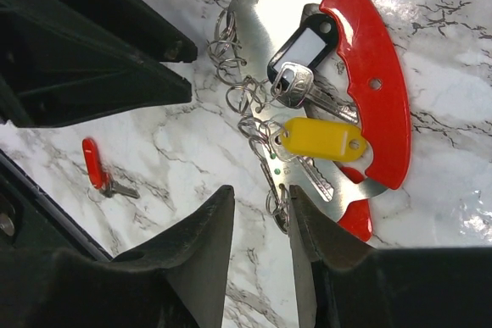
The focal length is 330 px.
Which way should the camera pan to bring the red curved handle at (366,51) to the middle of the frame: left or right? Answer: right
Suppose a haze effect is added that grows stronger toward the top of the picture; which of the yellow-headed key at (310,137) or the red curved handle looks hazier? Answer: the red curved handle
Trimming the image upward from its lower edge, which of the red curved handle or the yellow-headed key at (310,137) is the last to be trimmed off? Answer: the red curved handle
